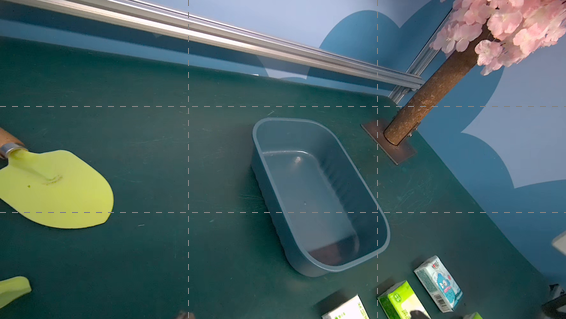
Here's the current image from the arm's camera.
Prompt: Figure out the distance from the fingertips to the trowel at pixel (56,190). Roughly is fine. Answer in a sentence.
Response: Right now, the trowel at pixel (56,190) is 287 mm from the gripper tips.

